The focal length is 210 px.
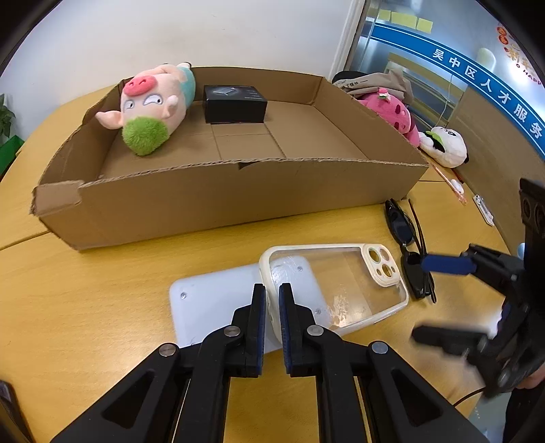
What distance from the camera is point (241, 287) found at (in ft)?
0.460

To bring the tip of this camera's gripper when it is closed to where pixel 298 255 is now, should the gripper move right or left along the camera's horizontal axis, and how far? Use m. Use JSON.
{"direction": "right", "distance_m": 0.023}

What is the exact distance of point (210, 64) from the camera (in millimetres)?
641

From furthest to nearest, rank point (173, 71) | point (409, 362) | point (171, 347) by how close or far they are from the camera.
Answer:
point (173, 71) → point (409, 362) → point (171, 347)

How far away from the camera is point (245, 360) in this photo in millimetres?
69

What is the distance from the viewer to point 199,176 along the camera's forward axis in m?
0.122

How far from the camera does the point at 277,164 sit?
135 millimetres

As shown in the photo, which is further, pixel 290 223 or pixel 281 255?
pixel 290 223

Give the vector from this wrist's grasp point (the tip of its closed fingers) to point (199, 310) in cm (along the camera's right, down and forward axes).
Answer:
(-4.6, 1.5, -0.4)

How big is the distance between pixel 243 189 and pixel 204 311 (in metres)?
0.089

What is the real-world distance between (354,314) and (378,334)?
35mm

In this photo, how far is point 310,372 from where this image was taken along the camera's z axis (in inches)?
2.66

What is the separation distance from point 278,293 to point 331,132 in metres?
0.354

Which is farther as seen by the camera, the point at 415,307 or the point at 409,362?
the point at 415,307

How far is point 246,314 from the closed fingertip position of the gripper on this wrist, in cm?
3.8

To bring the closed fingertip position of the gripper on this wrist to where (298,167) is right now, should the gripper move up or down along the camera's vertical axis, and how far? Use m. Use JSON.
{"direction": "up", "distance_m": 0.084}

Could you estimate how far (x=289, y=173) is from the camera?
0.149 m

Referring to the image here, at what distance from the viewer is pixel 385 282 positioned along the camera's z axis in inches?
6.79

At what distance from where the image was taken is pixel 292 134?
0.322 metres

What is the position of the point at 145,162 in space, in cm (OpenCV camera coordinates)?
(-15.7, -9.2, 22.2)

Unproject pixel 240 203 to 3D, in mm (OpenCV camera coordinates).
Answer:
(-23, -25, 166)

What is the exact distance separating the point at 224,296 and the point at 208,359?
0.072 meters

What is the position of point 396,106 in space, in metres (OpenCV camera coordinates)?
(0.329, -0.332, 0.392)

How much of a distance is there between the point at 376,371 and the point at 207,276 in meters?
0.120

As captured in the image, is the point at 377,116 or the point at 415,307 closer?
the point at 415,307

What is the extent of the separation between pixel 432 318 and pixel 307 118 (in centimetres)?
41.6

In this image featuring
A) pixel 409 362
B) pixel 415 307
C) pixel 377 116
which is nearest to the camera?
pixel 409 362
